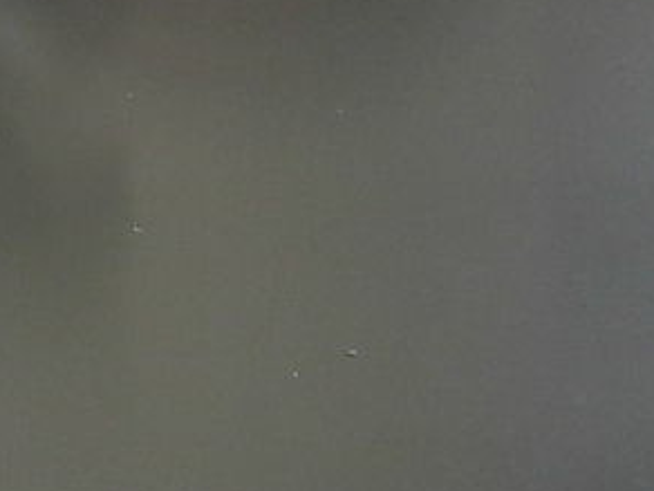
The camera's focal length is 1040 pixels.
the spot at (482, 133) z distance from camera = 0.401 metres
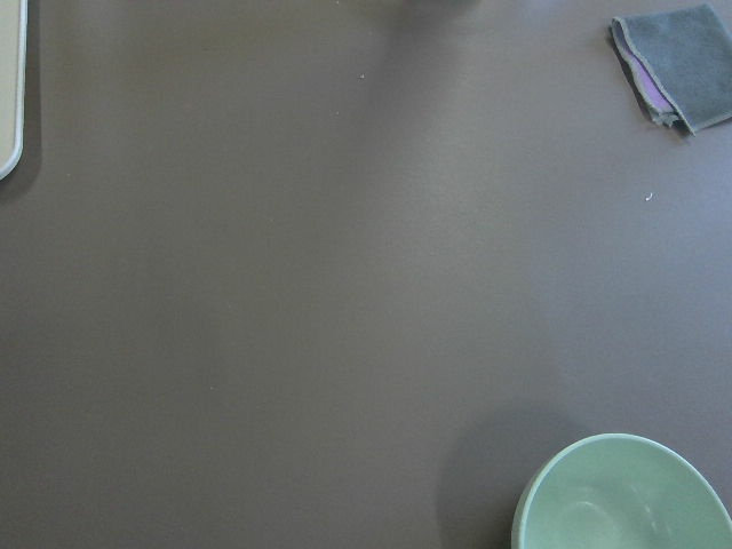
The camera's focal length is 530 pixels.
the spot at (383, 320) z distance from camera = 0.381 metres
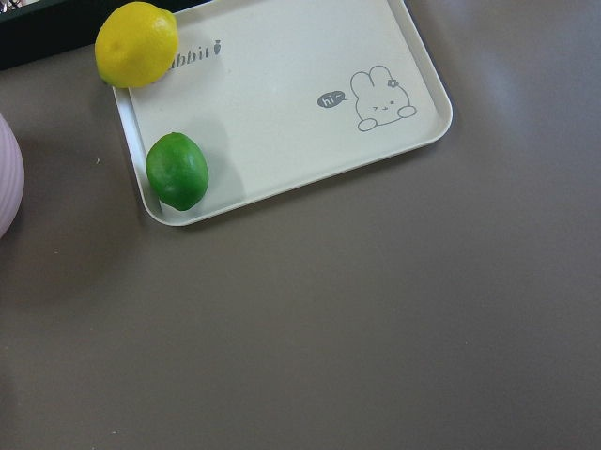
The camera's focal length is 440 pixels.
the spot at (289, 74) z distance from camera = 0.442 metres
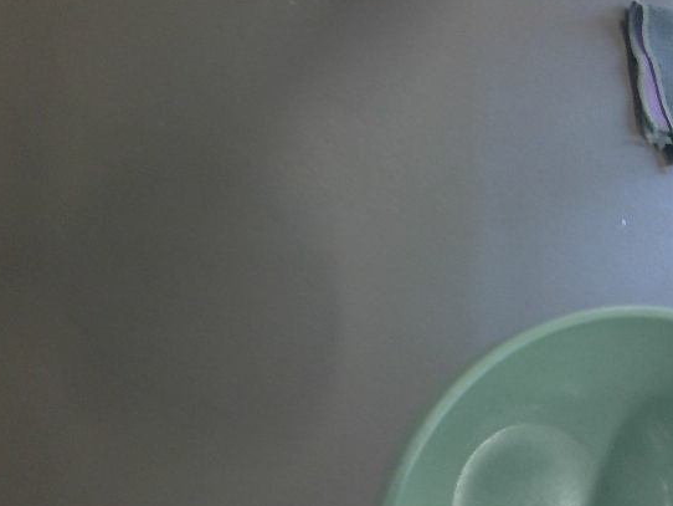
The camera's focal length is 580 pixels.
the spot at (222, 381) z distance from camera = 0.274 metres
